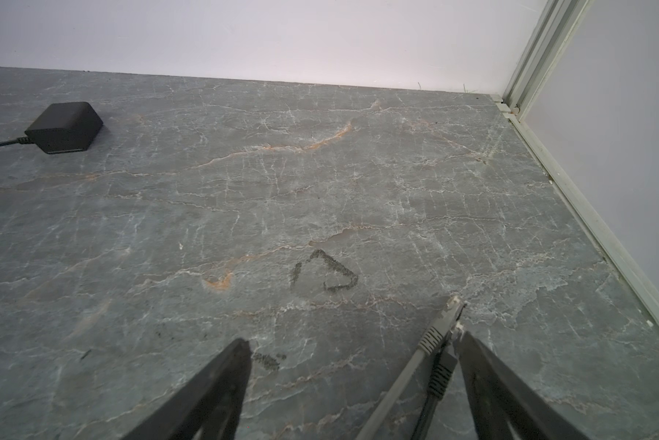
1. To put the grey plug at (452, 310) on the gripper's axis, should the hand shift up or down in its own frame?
Down.
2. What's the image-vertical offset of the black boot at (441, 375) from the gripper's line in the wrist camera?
5.4 centimeters down.
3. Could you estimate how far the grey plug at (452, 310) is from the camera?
Approximately 16.7 centimeters.
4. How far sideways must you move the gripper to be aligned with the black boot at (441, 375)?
5.1 centimeters to the right.
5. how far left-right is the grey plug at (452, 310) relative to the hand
6.7 centimeters to the right.
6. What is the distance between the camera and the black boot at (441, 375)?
Approximately 14.1 centimeters.
